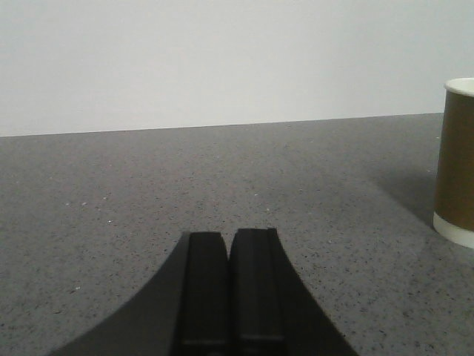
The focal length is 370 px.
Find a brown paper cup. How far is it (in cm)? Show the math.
Position in the image: (455, 164)
Edges: (453, 79), (453, 242)
Size in the image = 242 − 79 = 163 px
Physical size ≈ 14.1 cm
Distance from the camera = focal length × physical size ÷ size in the image = 370 × 14.1 ÷ 163 = 32.0 cm
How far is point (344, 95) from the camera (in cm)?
67.5
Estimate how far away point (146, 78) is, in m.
0.611
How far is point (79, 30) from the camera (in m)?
0.569
